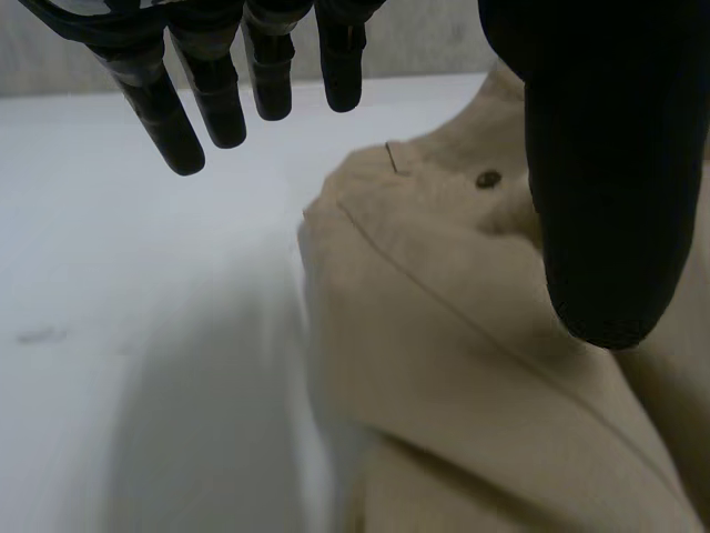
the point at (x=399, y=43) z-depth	0.738m
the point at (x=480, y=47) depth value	0.774m
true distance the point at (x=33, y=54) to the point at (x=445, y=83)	0.626m
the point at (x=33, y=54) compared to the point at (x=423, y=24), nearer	The point at (x=33, y=54)
